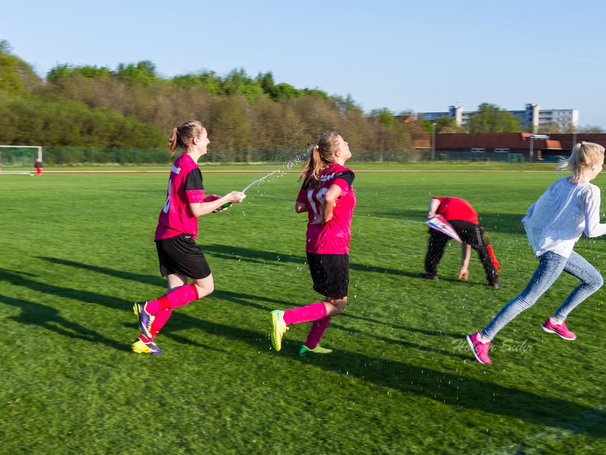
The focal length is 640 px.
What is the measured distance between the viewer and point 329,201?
4.22 m

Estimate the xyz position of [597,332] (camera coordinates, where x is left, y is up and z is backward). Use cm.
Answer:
(-254, -91, -548)

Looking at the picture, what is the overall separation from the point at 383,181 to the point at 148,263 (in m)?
25.7

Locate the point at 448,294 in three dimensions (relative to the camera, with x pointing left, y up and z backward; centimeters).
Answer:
(-159, -73, -697)

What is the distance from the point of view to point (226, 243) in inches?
414

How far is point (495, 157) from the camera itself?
79215 mm

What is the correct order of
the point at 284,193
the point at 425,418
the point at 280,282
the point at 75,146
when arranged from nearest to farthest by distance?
the point at 425,418 → the point at 280,282 → the point at 284,193 → the point at 75,146

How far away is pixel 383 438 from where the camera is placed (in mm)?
3448

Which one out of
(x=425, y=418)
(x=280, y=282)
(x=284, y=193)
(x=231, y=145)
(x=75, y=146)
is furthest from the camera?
(x=231, y=145)

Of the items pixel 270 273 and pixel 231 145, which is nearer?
pixel 270 273

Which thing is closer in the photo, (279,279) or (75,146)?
(279,279)

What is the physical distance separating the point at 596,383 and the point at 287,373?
209cm

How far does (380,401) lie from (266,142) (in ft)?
236

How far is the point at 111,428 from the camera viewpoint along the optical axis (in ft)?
11.7

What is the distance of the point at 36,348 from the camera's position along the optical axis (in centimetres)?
498

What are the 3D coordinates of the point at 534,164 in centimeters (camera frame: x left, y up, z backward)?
(-2390, 649, -6541)

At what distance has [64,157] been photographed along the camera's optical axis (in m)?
55.2

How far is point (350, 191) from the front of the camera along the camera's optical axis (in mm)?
4502

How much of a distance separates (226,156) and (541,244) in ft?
204

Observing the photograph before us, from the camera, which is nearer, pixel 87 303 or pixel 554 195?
pixel 554 195

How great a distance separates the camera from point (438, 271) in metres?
8.27

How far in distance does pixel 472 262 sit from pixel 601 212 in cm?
910

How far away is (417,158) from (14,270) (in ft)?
241
